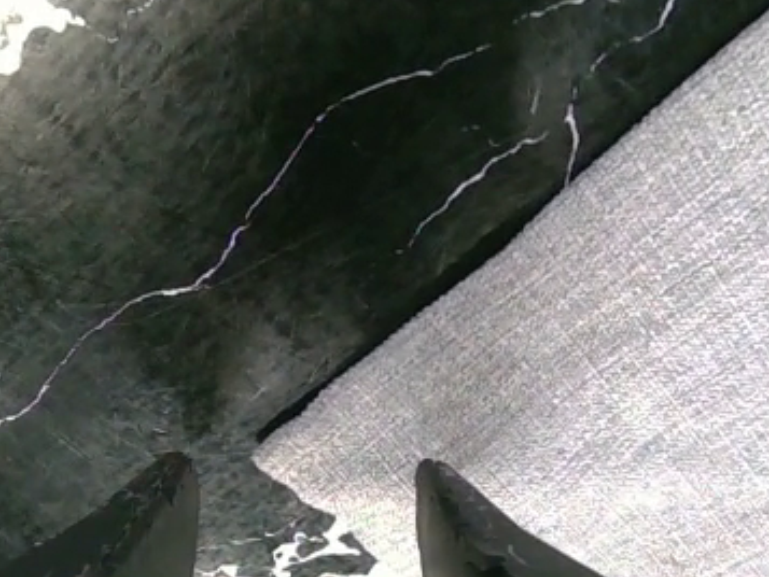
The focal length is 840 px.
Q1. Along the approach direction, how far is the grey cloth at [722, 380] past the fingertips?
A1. 0.6 inches

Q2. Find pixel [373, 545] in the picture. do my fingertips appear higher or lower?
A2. higher

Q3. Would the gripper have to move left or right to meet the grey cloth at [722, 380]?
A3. right

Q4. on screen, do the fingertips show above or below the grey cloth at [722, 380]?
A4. below

